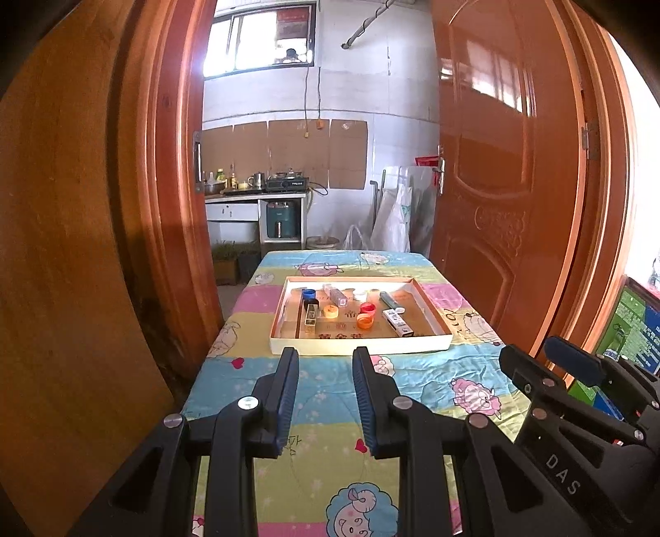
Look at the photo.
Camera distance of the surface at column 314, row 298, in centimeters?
The camera is 54.7 centimeters from the surface at column 314, row 298.
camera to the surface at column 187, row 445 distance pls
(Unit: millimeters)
Somewhere near 63 millimeters.
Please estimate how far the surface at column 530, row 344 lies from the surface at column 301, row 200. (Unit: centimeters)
I'd say 164.1 centimeters.
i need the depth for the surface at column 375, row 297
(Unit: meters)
Roughly 0.552 meters.
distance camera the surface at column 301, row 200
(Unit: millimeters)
Estimated at 1752 millimeters.
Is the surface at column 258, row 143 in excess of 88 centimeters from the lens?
yes
